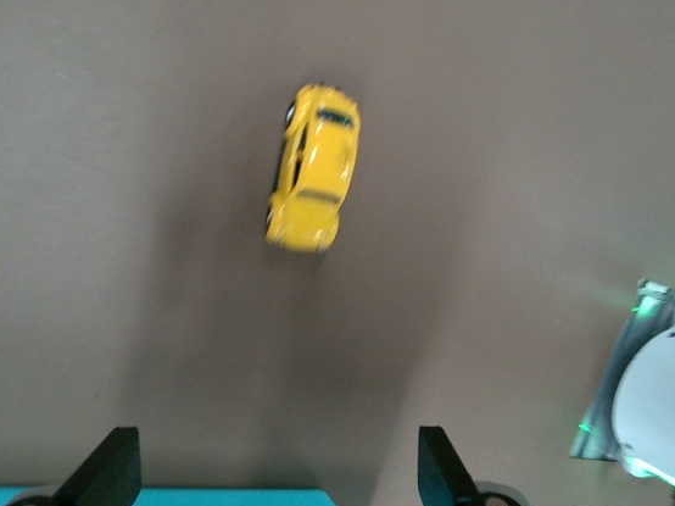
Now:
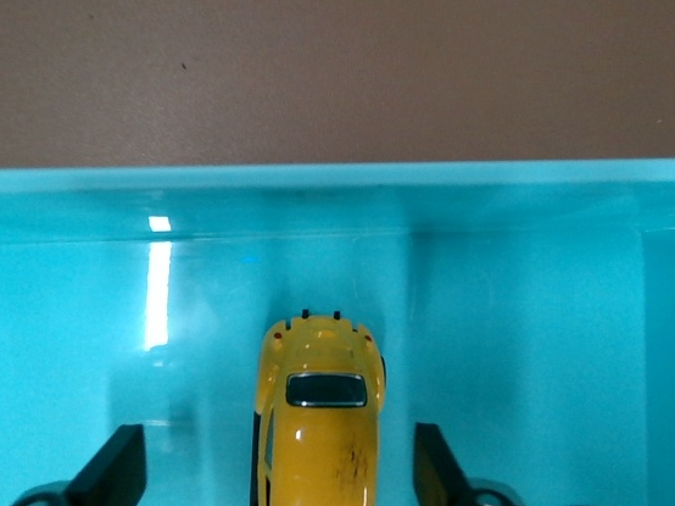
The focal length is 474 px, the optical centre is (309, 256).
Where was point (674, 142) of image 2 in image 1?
[354, 454]
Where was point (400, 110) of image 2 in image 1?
[214, 431]
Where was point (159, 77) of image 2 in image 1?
[78, 404]
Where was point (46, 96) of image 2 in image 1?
[4, 409]
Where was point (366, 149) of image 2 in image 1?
[190, 450]
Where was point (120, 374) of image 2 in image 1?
out of view
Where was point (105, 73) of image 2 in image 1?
[45, 399]
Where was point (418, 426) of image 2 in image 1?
on the gripper
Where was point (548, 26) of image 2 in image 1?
[308, 394]
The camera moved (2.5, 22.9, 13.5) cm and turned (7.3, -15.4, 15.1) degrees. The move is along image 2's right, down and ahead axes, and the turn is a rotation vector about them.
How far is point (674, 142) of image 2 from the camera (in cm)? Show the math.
Match in image 1: (354, 454)
Lens distortion: small
Corrected for the turn = (354, 454) rotated by (-7.3, 15.4, -15.1) degrees = (564, 509)
Parallax in y = 509 − 142 = 367 px
Pixels from centre = 509 − 256 = 253 px
Depth = (focal length × move down − pixels from centre × move ahead) ÷ parallax = (474 × 22.9 − 253 × 13.5) ÷ 367 = (10854.6 − 3415.5) ÷ 367 = 7439.1 ÷ 367 = 20.3 cm
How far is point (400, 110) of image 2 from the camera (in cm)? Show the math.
Match in image 1: (214, 431)
Lens distortion: small
Corrected for the turn = (214, 431) rotated by (-7.3, 15.4, -15.1) degrees = (399, 505)
Parallax in y = 505 − 110 = 395 px
Pixels from centre = 505 − 256 = 249 px
Depth = (focal length × move down − pixels from centre × move ahead) ÷ parallax = (474 × 22.9 − 249 × 13.5) ÷ 395 = (10854.6 − 3361.5) ÷ 395 = 7493.1 ÷ 395 = 19.0 cm
